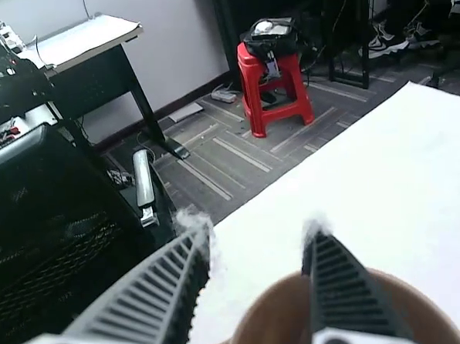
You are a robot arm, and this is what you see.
How far from the camera would you say point <195, 115> is?
Answer: Roughly 1.91 m.
how far away is point <92, 126> from the camera in this shot
Answer: Roughly 1.87 m.
Point <185, 189> is how far from the camera?
Answer: Roughly 1.53 m.
the depth at point <280, 143>?
Answer: Roughly 1.62 m.
Could you check if point <223, 167> is closer to the camera than 0.7 m?
Answer: No.
Which is further off, point <147, 232> or point <432, 214>?
Answer: Point <147, 232>.
